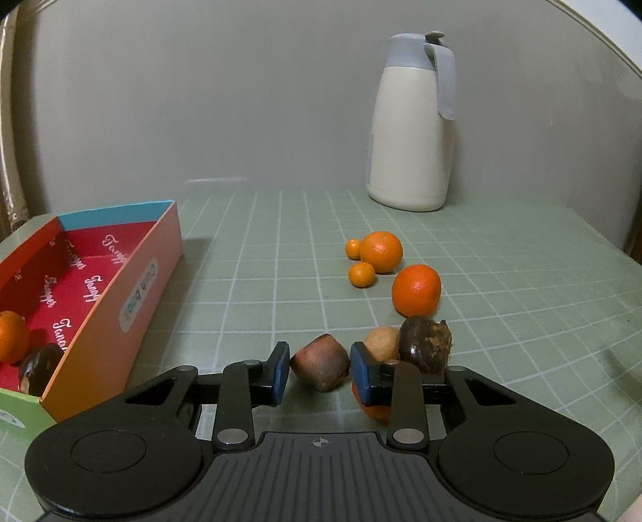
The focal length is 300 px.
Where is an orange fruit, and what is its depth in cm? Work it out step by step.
Location: (417, 283)
Edges: (391, 292), (441, 287)
Apparent size = √((441 − 391)² + (292 − 287)²) = 50 px
Real size ≈ 3.7 cm
Depth = focal length × real size ÷ apparent size = 300 × 3.7 ÷ 50 = 22.2 cm
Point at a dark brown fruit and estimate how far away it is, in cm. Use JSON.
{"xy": [424, 339], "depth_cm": 15.2}
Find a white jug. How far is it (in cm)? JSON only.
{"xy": [413, 120], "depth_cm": 34.8}
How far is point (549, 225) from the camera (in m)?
0.430
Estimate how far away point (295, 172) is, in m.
0.509
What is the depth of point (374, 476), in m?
0.049
